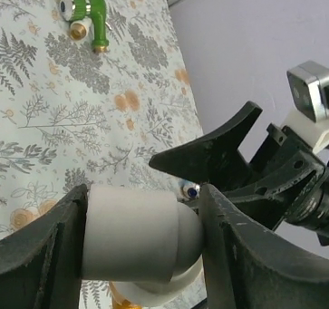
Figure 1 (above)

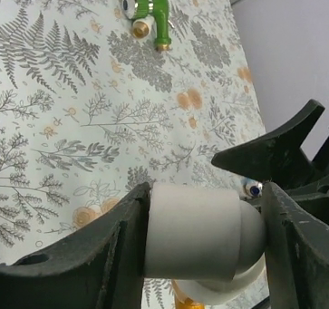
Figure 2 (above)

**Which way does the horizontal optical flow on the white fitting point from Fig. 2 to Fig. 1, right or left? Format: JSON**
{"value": "left"}

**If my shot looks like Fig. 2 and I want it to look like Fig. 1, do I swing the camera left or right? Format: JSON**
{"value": "right"}

